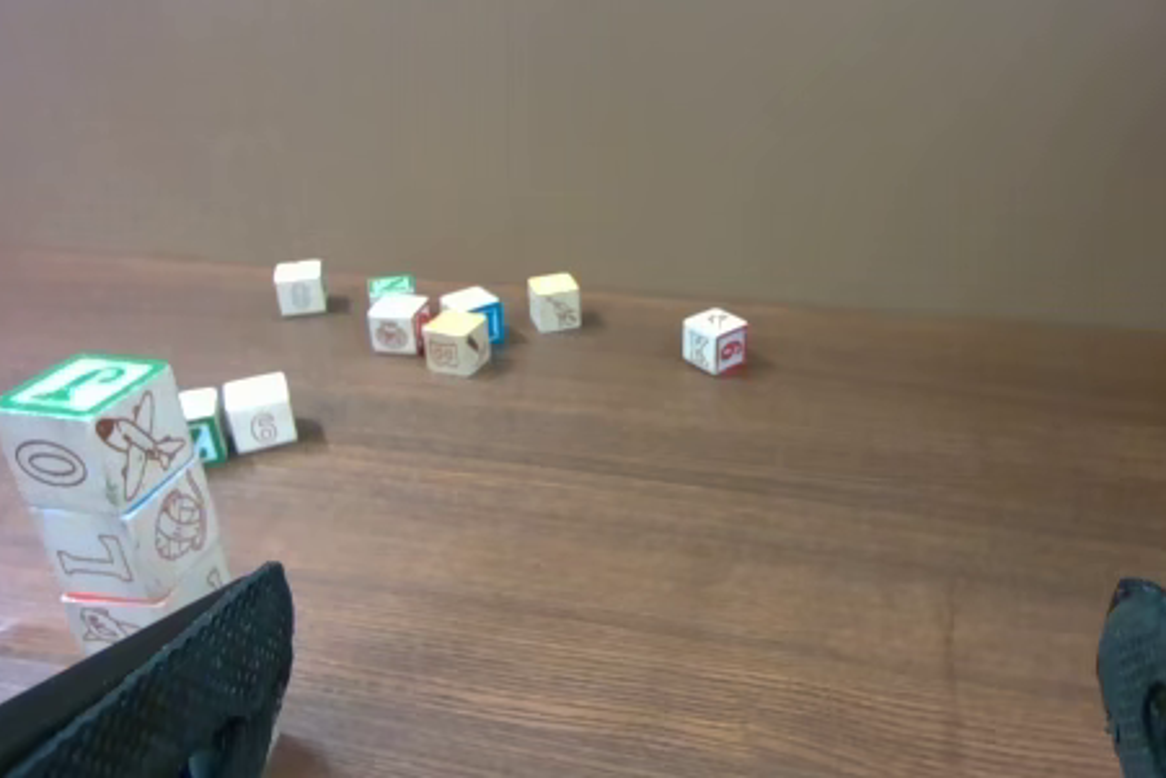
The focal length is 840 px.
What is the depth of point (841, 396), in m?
0.517
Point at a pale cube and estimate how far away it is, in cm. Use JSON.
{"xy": [254, 394], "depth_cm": 44.8}
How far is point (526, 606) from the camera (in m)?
0.352
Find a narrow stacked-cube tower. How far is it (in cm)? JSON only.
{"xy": [89, 425], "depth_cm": 20.7}
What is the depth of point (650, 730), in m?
0.299
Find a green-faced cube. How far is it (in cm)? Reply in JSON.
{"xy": [202, 394], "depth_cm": 44.6}
